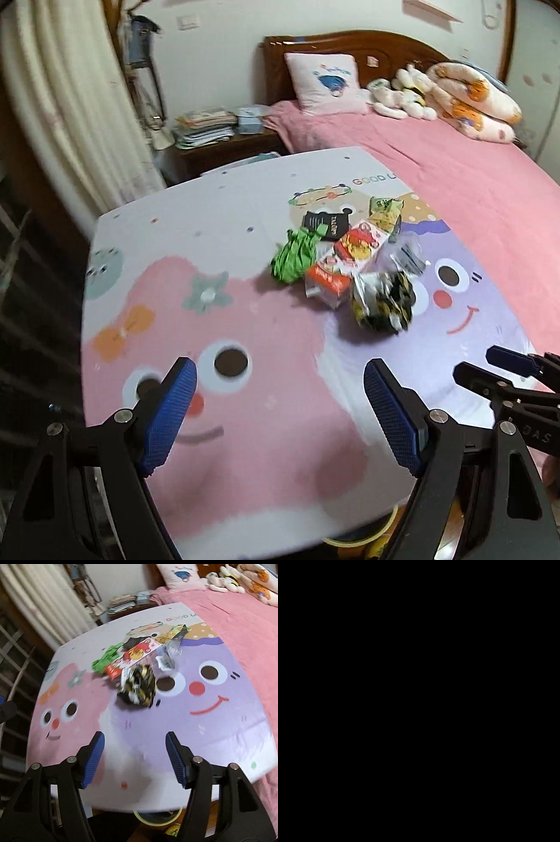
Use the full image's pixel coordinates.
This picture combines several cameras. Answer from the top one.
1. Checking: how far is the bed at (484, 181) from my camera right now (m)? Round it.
0.82 m
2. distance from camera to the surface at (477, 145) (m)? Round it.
1.08 m
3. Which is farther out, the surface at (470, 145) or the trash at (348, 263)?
the surface at (470, 145)
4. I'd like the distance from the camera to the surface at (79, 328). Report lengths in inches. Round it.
26 in
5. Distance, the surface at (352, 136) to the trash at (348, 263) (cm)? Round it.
84 cm
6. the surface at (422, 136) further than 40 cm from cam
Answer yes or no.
yes
